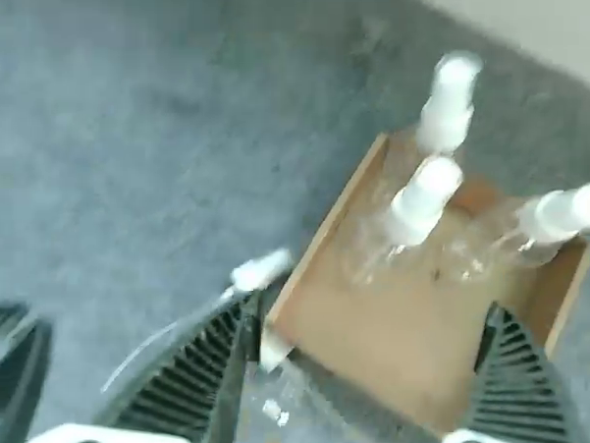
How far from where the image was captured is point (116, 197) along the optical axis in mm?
323

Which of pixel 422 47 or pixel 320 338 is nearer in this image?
pixel 320 338

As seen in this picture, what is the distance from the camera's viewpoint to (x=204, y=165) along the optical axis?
0.330m

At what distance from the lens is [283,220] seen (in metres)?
0.318

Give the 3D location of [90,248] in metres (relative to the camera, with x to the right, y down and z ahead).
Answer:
(-0.142, 0.018, 0.313)

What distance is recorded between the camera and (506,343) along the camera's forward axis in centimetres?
10.3

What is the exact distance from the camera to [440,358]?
0.292 m

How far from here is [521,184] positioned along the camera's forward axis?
1.067 ft

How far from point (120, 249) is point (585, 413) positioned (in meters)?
0.329

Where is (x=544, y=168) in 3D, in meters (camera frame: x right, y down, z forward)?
(0.187, -0.040, 0.328)

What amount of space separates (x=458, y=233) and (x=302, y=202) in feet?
0.374

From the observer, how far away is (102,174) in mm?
328

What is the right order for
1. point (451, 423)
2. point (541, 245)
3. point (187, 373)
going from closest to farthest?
point (187, 373)
point (541, 245)
point (451, 423)

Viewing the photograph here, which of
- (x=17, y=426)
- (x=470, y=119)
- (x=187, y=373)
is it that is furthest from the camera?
(x=470, y=119)

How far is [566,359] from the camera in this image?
29.2cm

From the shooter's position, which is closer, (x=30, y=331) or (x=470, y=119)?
(x=30, y=331)

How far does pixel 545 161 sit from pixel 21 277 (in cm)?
38.4

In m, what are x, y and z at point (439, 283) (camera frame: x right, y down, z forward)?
(0.100, 0.043, 0.304)

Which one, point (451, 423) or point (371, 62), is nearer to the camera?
point (451, 423)

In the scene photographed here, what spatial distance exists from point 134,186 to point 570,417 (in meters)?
0.304

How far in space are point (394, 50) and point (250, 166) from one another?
0.499 ft

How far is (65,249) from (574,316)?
13.93 inches

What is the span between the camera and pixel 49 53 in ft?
1.168
